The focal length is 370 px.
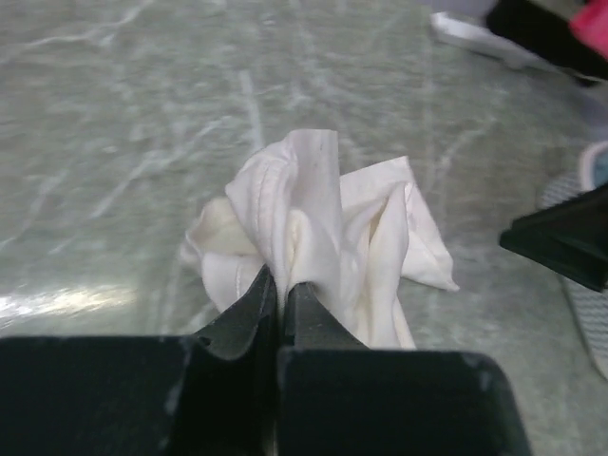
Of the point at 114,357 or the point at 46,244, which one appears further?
the point at 46,244

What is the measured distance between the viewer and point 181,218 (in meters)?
0.35

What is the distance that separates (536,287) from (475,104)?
28.4cm

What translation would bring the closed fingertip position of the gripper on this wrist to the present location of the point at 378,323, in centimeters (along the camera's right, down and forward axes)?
(7.7, 7.0, 20.1)

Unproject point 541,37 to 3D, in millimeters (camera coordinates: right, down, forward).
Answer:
(326, -263, 501)

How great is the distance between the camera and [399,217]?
0.38 metres

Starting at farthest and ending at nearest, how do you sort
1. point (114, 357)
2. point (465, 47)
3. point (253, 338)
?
1. point (465, 47)
2. point (253, 338)
3. point (114, 357)

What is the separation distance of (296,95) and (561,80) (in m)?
0.55

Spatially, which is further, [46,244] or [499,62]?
[499,62]

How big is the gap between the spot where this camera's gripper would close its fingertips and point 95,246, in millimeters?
241

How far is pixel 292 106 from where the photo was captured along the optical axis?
433 millimetres

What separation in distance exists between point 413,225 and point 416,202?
0.102ft

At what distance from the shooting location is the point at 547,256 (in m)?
0.29

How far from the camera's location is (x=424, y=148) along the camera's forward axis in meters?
0.50

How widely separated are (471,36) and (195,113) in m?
0.46

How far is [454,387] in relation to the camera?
1.23 inches

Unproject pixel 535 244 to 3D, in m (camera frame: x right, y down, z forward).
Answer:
(0.184, 0.011, 0.291)

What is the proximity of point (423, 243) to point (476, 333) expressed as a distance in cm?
13.5

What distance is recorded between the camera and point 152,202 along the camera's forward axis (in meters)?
0.34

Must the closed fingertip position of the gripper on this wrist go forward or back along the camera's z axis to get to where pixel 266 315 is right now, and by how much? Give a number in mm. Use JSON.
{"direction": "back", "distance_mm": 55}

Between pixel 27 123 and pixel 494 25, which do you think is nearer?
pixel 27 123

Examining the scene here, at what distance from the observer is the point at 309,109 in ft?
1.45

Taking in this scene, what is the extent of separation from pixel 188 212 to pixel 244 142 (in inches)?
3.93

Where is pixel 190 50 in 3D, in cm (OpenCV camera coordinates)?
(-12.2, -19.6, 40.2)

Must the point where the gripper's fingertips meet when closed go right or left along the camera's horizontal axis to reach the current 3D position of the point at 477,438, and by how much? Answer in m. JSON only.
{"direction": "right", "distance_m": 0.020}

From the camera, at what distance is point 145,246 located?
0.33m

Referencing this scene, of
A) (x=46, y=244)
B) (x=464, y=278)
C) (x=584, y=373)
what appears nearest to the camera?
(x=46, y=244)
